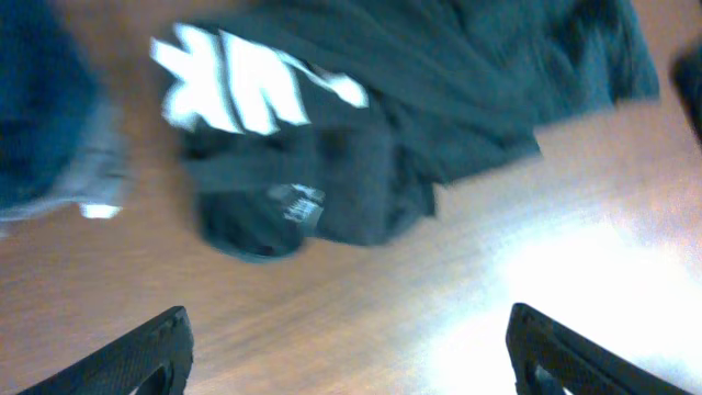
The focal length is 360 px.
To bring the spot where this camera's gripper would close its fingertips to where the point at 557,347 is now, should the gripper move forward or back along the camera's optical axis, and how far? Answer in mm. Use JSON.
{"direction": "back", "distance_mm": 23}

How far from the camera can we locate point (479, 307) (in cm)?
36.1

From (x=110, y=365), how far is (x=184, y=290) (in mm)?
257

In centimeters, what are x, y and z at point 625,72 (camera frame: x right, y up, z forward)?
(29.1, 13.4, 37.5)

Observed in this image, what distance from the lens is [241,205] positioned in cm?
28.1

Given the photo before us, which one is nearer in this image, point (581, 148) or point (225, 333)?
point (225, 333)

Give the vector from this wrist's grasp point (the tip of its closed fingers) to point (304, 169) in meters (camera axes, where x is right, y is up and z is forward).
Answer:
(-0.038, 0.057, 0.194)

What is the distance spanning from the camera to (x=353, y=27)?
0.321 metres

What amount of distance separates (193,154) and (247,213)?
6.6 centimetres

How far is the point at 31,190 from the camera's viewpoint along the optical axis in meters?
0.221

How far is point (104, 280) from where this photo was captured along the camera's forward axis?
284mm

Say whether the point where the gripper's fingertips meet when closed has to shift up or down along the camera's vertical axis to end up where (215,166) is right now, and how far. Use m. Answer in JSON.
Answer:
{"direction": "up", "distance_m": 0.059}

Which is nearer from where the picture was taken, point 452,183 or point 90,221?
point 90,221

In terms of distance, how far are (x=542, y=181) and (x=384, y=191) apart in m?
0.190

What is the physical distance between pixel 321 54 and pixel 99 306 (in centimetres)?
27.8

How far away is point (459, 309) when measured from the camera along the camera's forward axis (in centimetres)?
35.6

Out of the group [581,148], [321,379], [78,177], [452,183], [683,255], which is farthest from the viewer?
[683,255]

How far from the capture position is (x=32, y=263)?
0.895 ft

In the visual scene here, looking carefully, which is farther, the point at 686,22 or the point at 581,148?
the point at 686,22

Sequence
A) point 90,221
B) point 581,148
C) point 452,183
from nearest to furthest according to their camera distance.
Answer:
point 90,221, point 452,183, point 581,148

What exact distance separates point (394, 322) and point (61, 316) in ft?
0.907

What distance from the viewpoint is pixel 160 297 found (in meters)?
0.293

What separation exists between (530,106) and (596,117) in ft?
0.347

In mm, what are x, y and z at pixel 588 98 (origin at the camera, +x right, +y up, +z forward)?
(249, 106, 372)

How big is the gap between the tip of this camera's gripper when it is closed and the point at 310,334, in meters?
0.245

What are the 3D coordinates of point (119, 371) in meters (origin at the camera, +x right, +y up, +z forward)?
(-0.044, -0.033, 0.067)

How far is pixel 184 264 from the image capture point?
298mm
